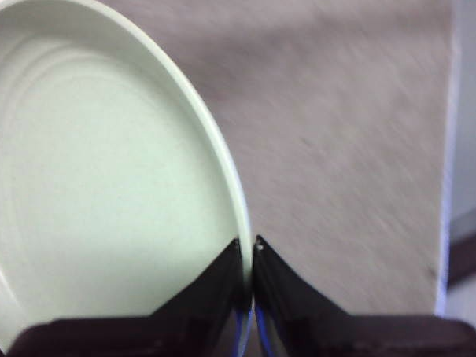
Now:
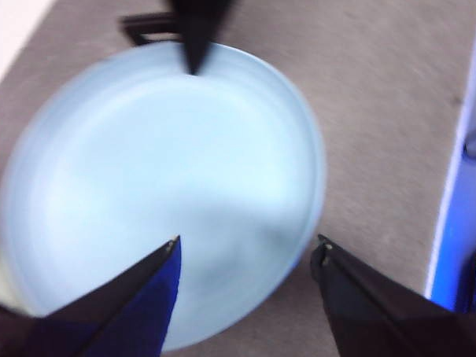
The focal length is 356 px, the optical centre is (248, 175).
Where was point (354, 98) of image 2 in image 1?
[313, 246]
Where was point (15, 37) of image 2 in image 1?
out of view
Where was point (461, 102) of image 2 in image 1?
[436, 276]
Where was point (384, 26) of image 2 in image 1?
[344, 163]
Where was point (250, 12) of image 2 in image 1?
hidden
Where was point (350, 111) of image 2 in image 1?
[309, 263]
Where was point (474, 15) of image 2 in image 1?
[439, 168]
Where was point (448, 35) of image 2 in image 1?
[414, 186]
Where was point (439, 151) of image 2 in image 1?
hidden
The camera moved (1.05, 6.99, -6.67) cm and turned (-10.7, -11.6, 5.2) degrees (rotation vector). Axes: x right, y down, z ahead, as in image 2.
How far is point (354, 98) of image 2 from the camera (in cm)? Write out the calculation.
In image 1: (313, 246)
Lens distortion: small
Corrected for the turn = (313, 246) rotated by (10.7, 11.6, -5.2) degrees = (393, 171)
Shift in y = 171 - 98 = 73 px
Pixels from centre = 171 - 175 = -4 px
Depth = (focal length * move down - pixels from centre * move ahead) / shift = (356 * 6.99 - (-4) * (-6.67)) / 73 = (2488.44 - 26.68) / 73 = 2461.76 / 73 = 33.7 cm
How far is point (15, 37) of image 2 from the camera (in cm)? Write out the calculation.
In image 1: out of view, so can't triangulate
Depth by eye ~ 64.0 cm
